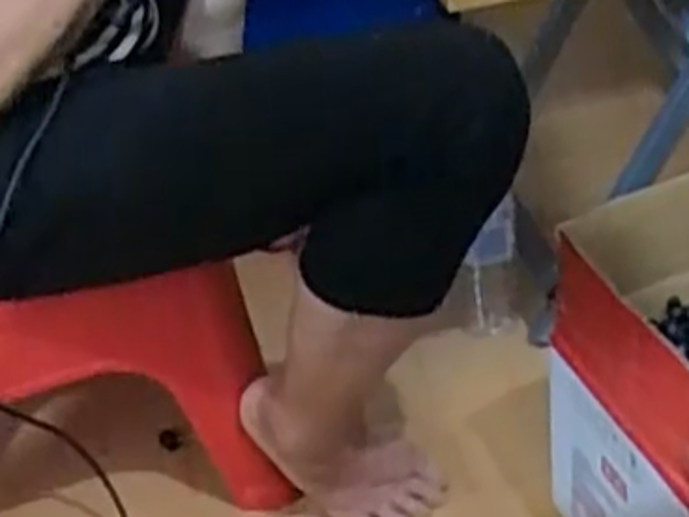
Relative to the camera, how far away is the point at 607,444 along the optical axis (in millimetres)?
908

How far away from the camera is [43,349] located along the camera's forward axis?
3.064 feet

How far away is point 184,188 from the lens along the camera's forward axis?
89.2 centimetres

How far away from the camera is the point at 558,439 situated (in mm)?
998

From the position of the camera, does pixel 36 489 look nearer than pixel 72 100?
No

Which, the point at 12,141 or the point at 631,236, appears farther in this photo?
the point at 631,236

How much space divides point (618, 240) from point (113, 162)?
1.302 ft

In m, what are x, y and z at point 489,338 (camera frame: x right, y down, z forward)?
(0.158, 0.087, 1.271)

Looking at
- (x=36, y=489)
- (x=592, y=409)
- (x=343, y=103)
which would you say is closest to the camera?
(x=343, y=103)

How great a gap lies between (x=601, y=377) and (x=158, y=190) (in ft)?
1.20

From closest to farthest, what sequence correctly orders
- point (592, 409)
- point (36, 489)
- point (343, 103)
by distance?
point (343, 103)
point (592, 409)
point (36, 489)

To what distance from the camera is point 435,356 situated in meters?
1.25

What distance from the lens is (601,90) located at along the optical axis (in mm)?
1542

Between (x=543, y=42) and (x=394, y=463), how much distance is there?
23.94 inches

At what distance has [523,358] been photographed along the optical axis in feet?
4.08

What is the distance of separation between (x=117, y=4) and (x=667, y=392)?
0.47 meters

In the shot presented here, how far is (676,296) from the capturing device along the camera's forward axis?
0.98 meters

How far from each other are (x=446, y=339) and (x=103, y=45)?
0.56m

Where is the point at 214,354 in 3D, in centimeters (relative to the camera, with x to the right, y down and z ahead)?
(-10.7, 8.0, 98.7)

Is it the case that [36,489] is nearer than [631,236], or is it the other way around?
[631,236]

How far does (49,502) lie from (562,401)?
501 millimetres

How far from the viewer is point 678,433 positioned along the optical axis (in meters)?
0.81

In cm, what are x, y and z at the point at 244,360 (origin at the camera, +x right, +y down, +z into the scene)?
(-8.6, 8.9, 103.0)
